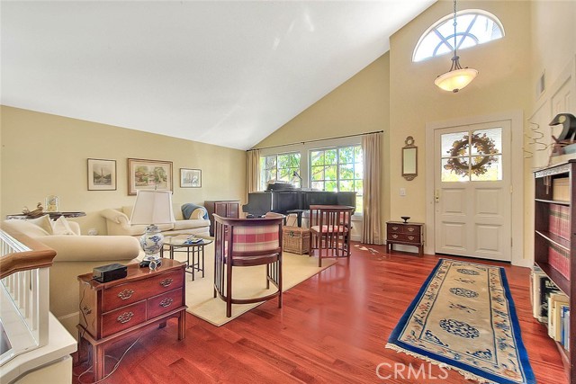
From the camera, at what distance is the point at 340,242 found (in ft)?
15.3

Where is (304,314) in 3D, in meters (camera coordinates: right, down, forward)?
(0.15, 1.12, 2.26)

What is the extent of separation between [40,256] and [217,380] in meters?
1.14

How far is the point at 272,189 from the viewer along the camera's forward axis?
18.2 feet

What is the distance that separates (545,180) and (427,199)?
2.31 meters

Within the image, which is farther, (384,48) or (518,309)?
(384,48)

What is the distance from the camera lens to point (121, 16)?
116 inches

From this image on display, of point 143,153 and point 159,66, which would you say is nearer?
point 159,66

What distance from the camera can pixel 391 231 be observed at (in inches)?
177

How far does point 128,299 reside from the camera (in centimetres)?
159

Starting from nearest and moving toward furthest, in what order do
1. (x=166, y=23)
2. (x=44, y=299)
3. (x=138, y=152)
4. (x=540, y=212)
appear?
(x=44, y=299), (x=540, y=212), (x=166, y=23), (x=138, y=152)

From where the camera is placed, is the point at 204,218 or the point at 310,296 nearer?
the point at 310,296

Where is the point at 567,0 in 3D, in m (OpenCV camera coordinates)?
(2.67, -1.83, 2.37)

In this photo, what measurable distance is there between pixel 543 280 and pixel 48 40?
5.68 metres

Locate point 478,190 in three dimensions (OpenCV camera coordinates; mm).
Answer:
(3077, -29, 4004)

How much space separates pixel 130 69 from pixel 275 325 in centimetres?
408

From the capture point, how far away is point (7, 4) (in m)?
2.51

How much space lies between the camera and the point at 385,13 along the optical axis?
403 cm

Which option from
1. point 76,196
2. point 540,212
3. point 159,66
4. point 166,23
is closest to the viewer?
point 540,212

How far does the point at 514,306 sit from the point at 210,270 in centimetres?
348

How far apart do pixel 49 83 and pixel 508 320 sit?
20.4ft

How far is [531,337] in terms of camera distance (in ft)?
6.20

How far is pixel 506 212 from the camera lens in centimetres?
381
